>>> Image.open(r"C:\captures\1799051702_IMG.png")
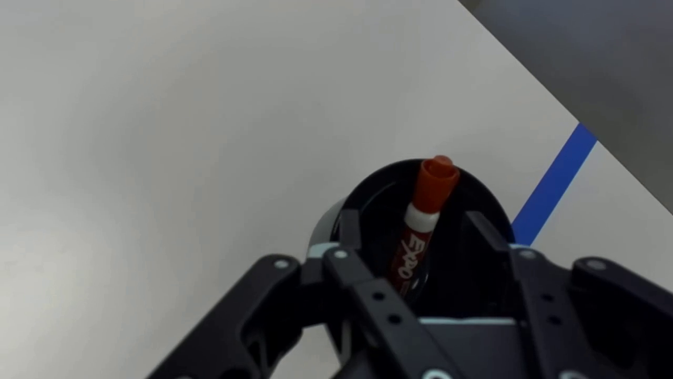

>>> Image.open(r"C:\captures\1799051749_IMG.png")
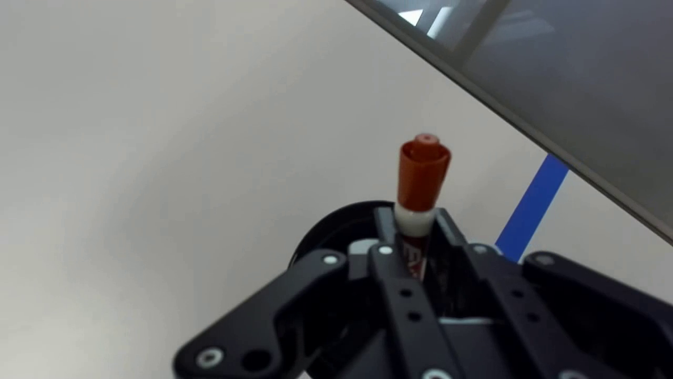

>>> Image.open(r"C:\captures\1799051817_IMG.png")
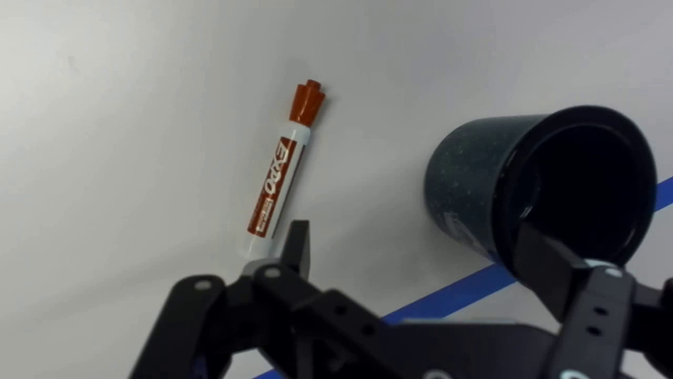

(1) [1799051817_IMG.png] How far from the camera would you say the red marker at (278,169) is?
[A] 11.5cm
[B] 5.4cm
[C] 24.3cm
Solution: [C] 24.3cm
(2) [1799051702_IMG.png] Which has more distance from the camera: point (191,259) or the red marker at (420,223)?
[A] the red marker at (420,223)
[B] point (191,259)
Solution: [B] point (191,259)
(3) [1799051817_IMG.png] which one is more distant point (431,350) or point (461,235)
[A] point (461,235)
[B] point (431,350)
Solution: [A] point (461,235)
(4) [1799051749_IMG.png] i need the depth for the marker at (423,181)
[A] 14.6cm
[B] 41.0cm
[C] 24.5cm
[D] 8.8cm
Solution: [A] 14.6cm
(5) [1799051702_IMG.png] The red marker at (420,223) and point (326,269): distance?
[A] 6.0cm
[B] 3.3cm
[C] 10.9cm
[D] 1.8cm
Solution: [C] 10.9cm
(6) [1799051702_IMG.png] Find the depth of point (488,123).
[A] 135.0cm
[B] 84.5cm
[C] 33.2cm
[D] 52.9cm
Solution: [C] 33.2cm
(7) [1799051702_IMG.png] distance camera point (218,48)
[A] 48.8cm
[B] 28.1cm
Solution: [B] 28.1cm
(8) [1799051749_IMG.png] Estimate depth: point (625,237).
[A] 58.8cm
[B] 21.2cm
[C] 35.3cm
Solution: [C] 35.3cm
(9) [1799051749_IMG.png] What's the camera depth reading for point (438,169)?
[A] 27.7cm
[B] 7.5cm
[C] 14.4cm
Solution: [C] 14.4cm
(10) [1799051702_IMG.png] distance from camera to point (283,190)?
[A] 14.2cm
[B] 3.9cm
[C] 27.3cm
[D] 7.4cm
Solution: [C] 27.3cm
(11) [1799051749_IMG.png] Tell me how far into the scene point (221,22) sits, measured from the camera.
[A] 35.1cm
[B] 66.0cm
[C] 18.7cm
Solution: [A] 35.1cm
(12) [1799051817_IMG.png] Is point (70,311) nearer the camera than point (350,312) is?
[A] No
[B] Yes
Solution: [A] No
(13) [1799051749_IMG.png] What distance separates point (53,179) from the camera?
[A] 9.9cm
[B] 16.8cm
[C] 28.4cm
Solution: [C] 28.4cm
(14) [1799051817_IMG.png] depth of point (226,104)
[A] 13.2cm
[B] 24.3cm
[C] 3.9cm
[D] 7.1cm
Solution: [B] 24.3cm
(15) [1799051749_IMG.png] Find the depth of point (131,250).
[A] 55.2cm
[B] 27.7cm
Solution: [B] 27.7cm
